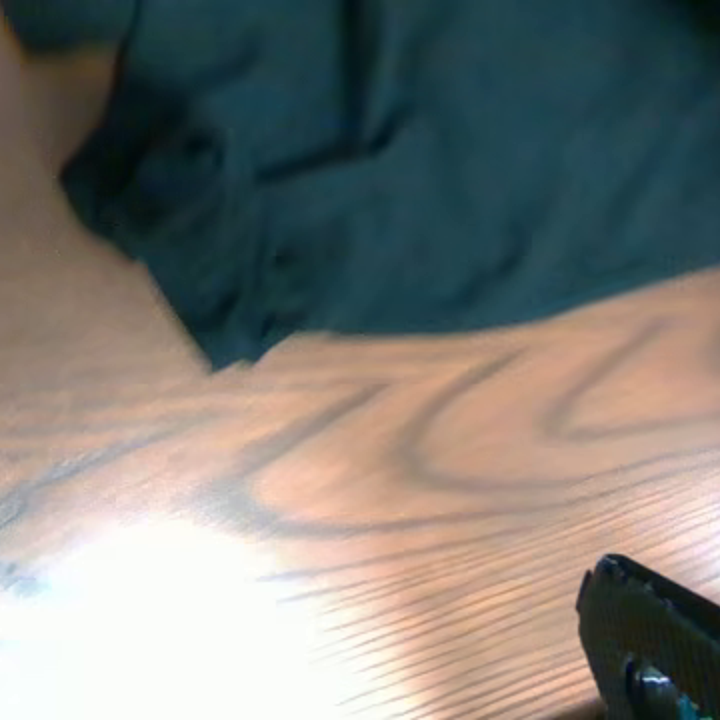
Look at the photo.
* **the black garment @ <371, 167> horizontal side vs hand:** right
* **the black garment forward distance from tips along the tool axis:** 0.267 m
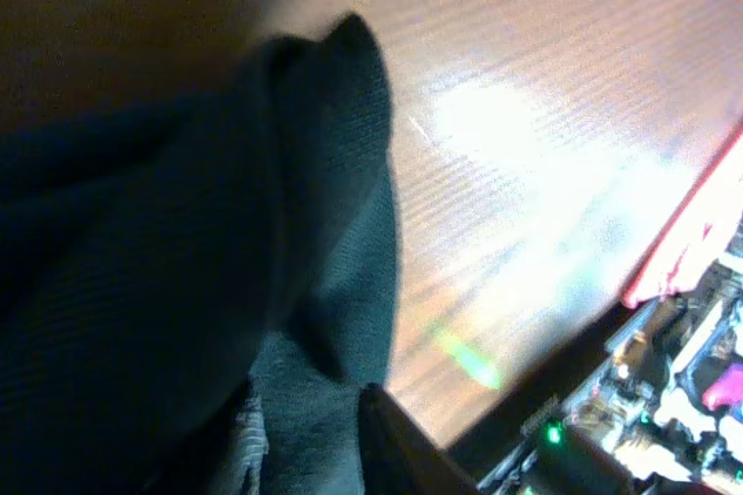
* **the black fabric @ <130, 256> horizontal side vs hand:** left
